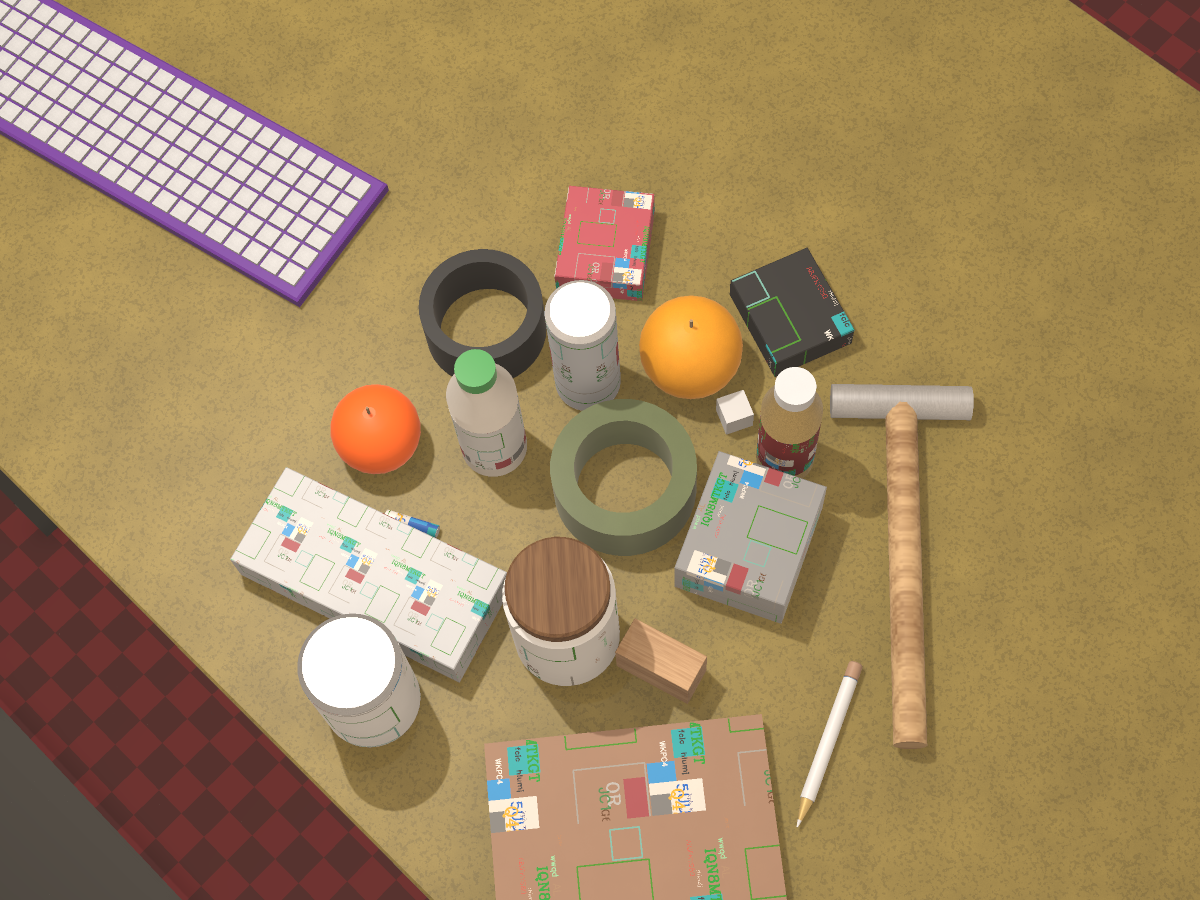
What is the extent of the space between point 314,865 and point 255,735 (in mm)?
188

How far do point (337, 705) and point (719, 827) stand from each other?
0.291 m

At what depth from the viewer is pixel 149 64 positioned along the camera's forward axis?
157.8cm

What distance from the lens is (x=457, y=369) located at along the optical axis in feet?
4.298

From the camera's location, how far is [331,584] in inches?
53.93

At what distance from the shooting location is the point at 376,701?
1.264 m

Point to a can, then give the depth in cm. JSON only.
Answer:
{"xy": [583, 343], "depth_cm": 133.6}

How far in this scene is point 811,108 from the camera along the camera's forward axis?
5.101 ft

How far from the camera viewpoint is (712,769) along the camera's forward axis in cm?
132.8

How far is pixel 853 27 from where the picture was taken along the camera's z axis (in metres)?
1.584

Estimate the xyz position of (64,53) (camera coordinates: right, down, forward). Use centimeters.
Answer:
(-47.0, -34.8, 158.6)

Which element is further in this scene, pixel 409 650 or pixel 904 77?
pixel 904 77

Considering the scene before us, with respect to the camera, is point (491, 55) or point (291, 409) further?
point (491, 55)

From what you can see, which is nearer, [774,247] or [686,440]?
[686,440]

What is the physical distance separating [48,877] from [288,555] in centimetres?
37.4

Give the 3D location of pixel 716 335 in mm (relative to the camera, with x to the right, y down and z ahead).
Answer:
(90, -89, 1399)

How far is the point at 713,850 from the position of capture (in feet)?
4.284

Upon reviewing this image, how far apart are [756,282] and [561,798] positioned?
44.3 cm
